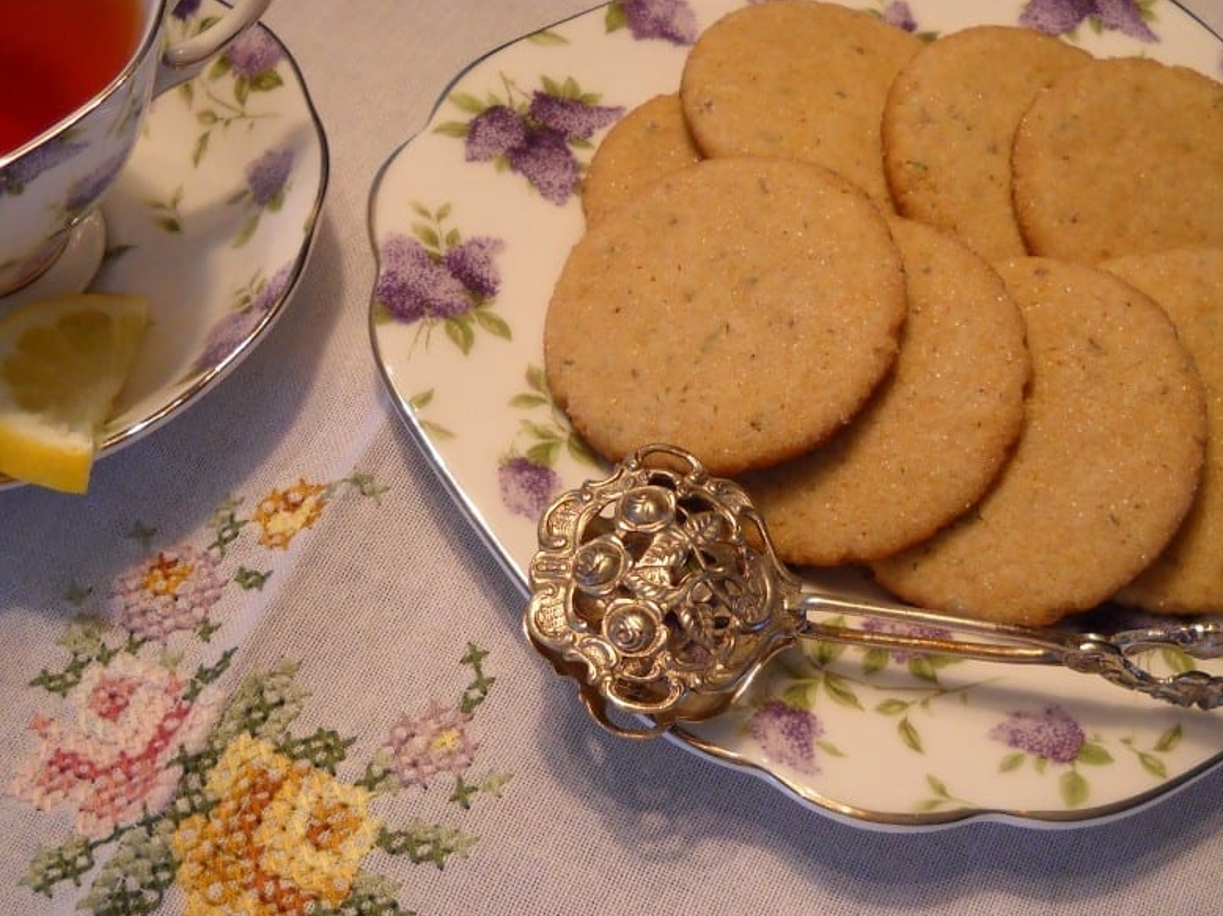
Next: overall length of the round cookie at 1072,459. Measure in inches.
About 2.6 inches
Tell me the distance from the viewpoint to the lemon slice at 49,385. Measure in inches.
About 12.8 inches
